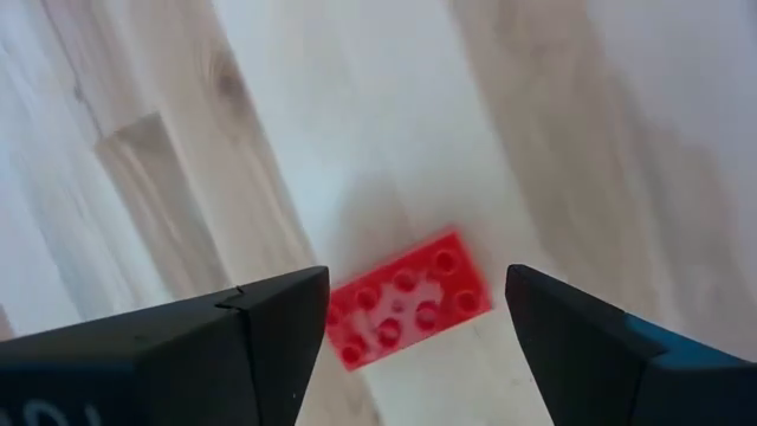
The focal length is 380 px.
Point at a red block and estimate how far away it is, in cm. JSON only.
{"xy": [421, 294], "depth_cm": 14.1}
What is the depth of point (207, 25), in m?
0.159
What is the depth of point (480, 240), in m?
0.152
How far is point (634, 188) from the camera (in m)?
0.139
